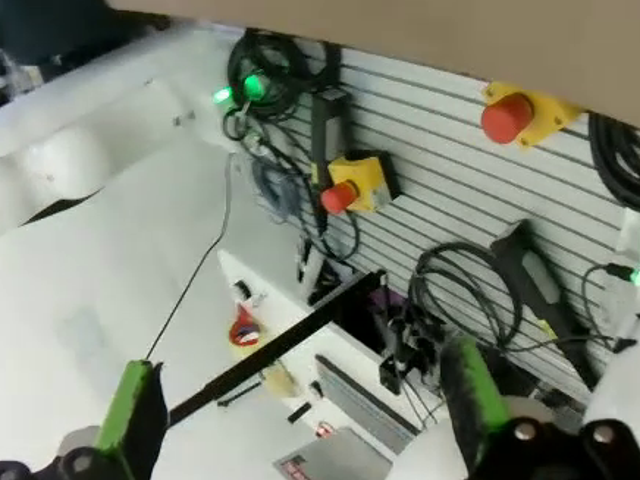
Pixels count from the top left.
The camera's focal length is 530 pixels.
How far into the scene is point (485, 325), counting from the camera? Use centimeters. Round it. 77
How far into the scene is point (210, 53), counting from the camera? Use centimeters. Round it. 87
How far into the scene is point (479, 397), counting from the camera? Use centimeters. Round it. 11
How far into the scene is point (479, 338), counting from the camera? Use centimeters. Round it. 80
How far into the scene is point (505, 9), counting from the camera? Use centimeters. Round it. 33
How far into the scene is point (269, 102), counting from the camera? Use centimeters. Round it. 83
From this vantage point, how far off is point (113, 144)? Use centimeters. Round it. 76
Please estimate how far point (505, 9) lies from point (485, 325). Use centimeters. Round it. 54
